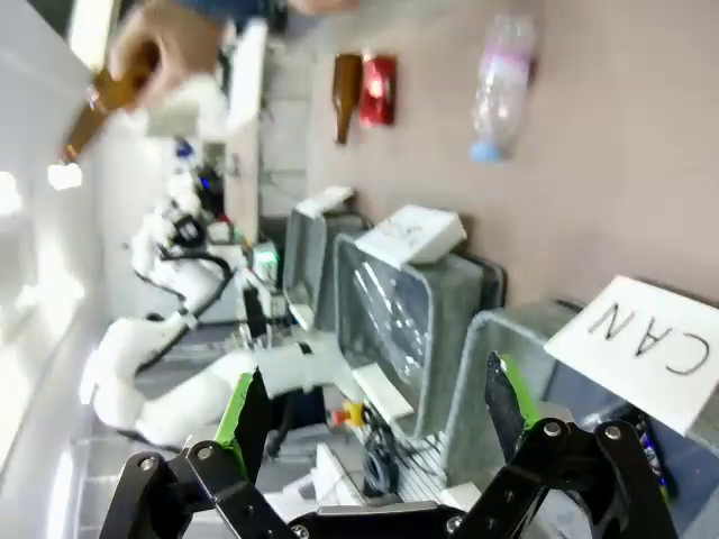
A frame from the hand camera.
<question>How far into the scene is the surface at (415, 264), counting from the camera?
A: 0.116 meters
B: 0.180 meters
C: 0.434 meters
D: 0.280 meters</question>
<answer>C</answer>
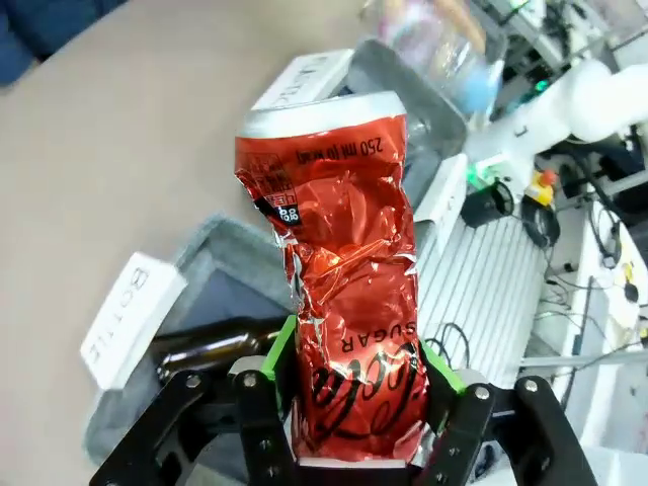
<question>How far into the scene is the surface at (307, 207), counting from the camera?
A: 0.025 meters
B: 0.105 meters
C: 0.052 meters</question>
<answer>B</answer>
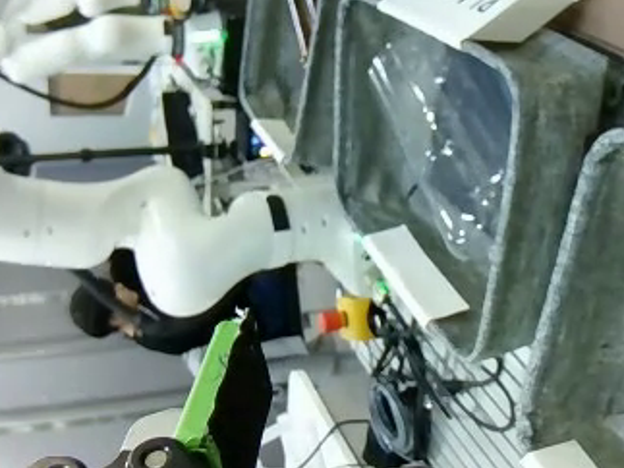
<question>How far into the scene is the surface at (192, 279), counting from the camera?
A: 0.869 meters
B: 1.734 meters</question>
<answer>A</answer>
